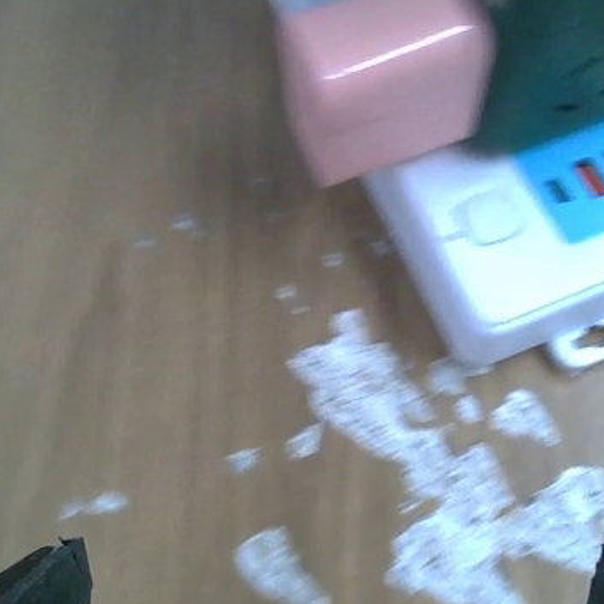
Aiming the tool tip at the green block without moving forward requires 5.4 cm right and 7.6 cm up.
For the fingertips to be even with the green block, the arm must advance 8.7 cm.
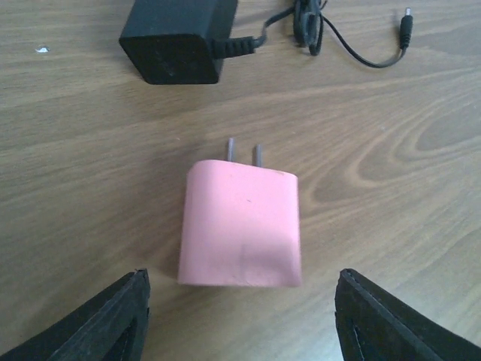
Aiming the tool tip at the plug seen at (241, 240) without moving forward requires 0.0 cm left and 1.4 cm up.
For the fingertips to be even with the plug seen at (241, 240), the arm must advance 0.7 cm.
